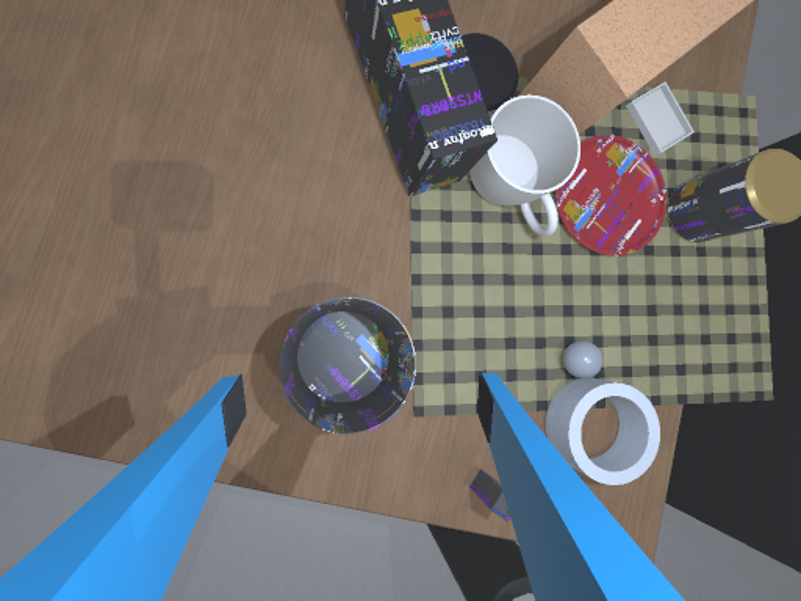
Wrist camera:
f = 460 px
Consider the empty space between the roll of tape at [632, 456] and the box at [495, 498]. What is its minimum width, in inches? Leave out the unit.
3
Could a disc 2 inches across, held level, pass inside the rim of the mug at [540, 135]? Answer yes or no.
yes
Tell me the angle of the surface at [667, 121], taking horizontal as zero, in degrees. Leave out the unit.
1
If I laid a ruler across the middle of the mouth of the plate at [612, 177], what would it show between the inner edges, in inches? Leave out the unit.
5
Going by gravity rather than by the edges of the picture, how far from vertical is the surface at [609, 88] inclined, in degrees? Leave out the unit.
1
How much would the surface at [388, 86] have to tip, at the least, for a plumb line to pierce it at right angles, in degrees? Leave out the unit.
90
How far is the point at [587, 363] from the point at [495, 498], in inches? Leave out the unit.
7
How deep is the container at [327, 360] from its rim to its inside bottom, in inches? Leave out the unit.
4
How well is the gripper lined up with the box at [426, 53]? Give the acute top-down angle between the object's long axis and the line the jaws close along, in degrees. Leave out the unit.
70
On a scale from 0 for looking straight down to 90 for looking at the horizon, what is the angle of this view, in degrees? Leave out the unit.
10
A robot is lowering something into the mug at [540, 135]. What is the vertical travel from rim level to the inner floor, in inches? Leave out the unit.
3
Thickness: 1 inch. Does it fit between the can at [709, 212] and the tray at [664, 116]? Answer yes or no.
yes
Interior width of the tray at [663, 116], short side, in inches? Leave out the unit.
2
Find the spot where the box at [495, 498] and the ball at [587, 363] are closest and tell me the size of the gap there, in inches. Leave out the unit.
5
